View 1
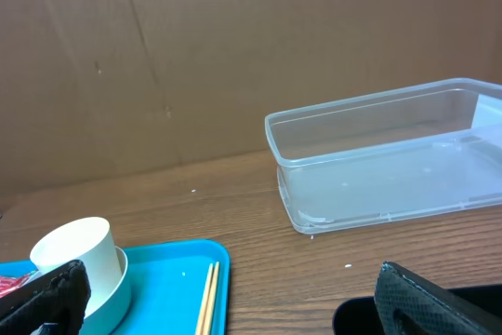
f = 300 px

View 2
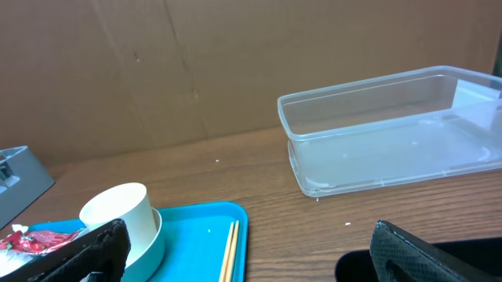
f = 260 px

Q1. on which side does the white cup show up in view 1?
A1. left

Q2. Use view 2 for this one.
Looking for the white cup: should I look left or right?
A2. left

